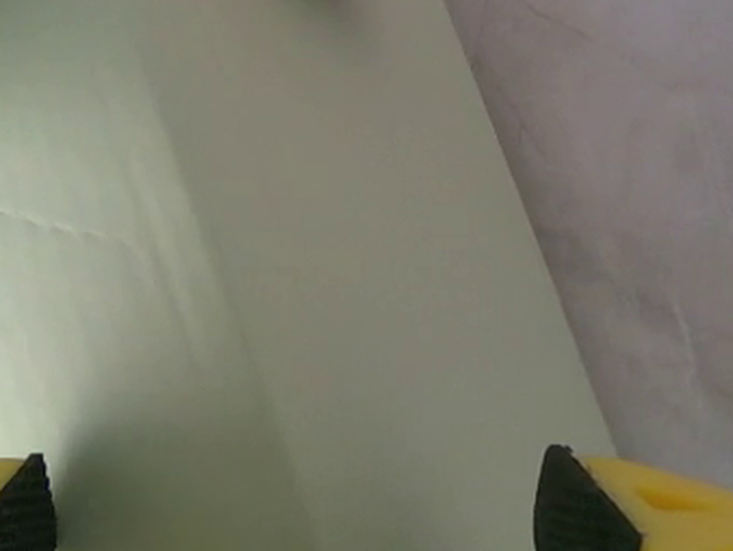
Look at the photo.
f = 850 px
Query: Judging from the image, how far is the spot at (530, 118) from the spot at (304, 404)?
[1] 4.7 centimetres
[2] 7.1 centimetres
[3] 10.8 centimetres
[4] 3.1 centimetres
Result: [3]
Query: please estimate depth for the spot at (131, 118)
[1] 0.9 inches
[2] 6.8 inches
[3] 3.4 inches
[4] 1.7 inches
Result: [3]
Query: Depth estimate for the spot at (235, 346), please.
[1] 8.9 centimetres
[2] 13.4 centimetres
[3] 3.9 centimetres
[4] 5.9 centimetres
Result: [1]
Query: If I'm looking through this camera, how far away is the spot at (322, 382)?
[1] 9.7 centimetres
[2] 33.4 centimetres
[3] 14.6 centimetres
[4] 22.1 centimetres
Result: [1]
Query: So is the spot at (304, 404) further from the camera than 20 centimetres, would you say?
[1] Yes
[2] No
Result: [2]
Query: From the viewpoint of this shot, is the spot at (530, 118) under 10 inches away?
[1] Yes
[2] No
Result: [1]
